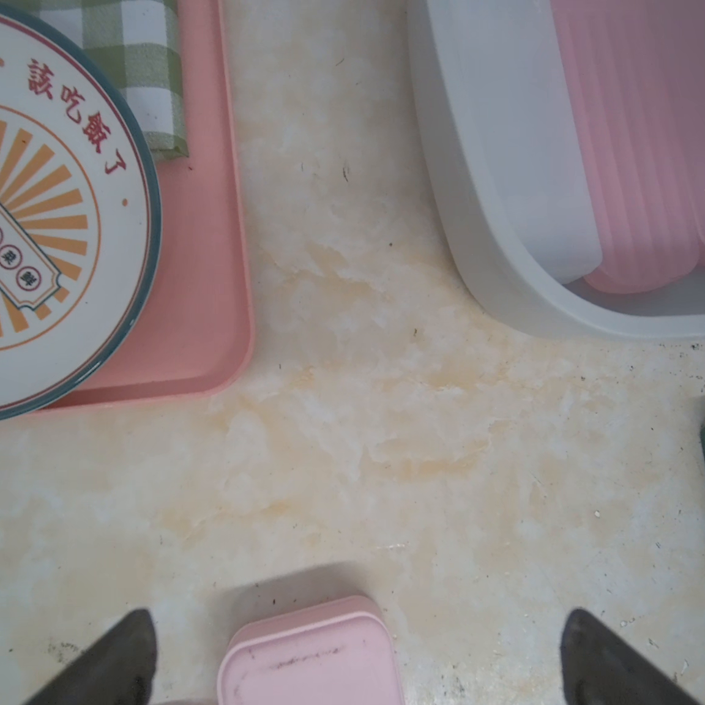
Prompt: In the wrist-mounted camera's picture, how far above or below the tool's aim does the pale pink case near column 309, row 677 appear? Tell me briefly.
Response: About 12.4 cm down.

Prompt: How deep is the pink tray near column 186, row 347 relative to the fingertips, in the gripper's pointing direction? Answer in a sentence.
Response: I'd say 16.2 cm.

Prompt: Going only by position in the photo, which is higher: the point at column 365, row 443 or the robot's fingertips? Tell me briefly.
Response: In the photo, the point at column 365, row 443 appears higher than the robot's fingertips.

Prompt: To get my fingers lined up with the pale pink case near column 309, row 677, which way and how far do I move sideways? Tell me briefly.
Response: Looks like 1.7 cm to the left.

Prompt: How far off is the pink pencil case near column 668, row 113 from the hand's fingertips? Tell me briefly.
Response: 35.7 cm, roughly.

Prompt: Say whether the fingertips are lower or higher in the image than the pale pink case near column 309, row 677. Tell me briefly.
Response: In the image, the fingertips appear higher than the pale pink case near column 309, row 677.

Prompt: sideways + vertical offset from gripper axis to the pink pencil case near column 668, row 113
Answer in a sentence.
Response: Shift 21.6 cm to the right and 11.7 cm up.

